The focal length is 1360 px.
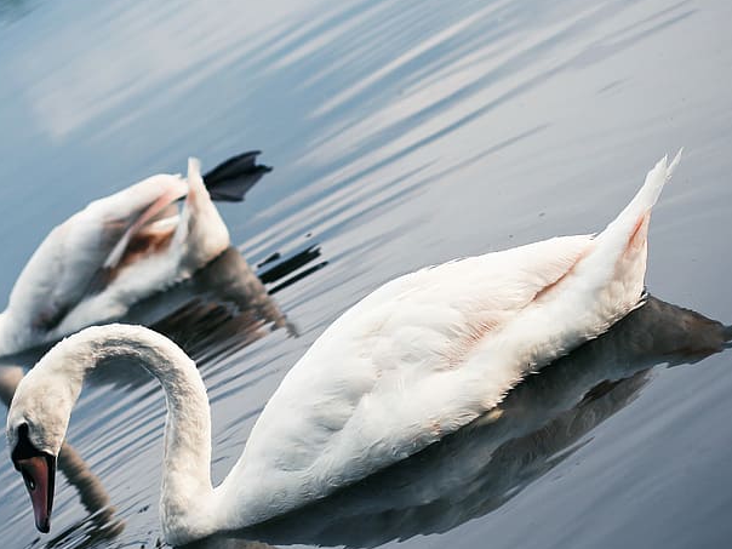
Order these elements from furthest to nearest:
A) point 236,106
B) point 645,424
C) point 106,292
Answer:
1. point 236,106
2. point 106,292
3. point 645,424

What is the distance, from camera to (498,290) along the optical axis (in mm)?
6378

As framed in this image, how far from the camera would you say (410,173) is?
1002 cm

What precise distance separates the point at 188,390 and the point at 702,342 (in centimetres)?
244

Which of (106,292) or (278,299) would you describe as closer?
(278,299)

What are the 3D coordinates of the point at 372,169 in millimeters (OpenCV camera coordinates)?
(50, -808, 10465)

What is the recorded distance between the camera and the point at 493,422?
6.39 meters

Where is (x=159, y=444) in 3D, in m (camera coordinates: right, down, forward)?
(-1.21, 0.99, 7.88)

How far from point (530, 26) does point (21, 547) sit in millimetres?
6809

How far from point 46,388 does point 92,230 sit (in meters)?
4.25

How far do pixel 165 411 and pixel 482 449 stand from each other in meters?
2.84

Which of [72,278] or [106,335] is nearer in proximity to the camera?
[106,335]

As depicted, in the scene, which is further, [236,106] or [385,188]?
[236,106]

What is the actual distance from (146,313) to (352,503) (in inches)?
182

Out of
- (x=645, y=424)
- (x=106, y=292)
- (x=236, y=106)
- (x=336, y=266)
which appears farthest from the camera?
(x=236, y=106)

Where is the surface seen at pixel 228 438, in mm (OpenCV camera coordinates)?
(-757, 901, 7454)

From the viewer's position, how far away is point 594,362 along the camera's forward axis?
255 inches

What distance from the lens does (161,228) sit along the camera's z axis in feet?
36.4

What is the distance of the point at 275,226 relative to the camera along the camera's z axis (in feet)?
34.9

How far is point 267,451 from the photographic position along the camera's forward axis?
6.32 meters

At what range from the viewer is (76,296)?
10781 millimetres

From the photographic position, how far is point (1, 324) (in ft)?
36.5

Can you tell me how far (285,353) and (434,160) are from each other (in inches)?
96.8
